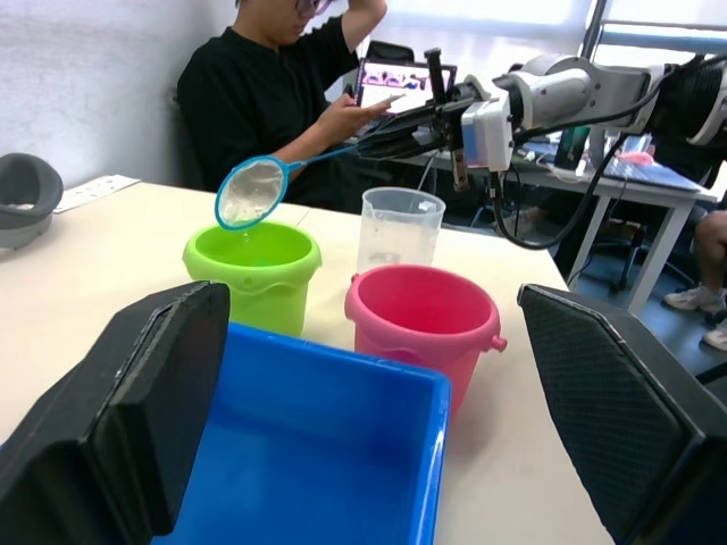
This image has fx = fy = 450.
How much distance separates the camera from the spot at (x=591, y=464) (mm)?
75 millimeters.

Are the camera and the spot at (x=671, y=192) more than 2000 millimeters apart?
No.

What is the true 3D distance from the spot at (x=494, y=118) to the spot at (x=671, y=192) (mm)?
1200 millimeters.

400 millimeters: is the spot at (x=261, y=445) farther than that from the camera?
No.

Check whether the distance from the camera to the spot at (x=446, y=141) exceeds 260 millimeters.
Yes.

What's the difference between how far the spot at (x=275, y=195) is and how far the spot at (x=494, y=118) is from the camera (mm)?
103 millimeters.

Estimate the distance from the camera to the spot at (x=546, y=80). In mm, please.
383 millimeters.

